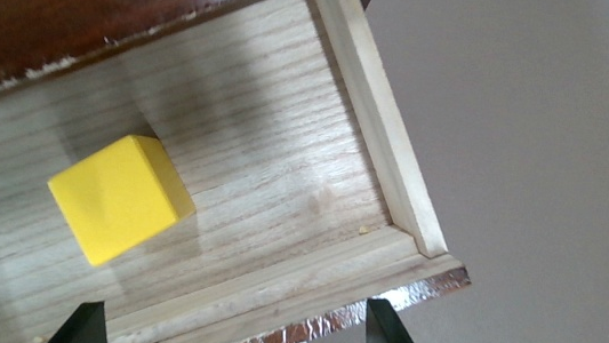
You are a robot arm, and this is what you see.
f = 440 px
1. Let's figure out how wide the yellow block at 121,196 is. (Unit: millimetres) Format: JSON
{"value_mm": 60}
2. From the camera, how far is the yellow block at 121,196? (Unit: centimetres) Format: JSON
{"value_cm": 21.6}
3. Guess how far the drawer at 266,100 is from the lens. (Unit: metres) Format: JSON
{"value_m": 0.263}
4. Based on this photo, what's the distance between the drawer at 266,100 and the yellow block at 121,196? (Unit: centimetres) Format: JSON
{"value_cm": 10.0}
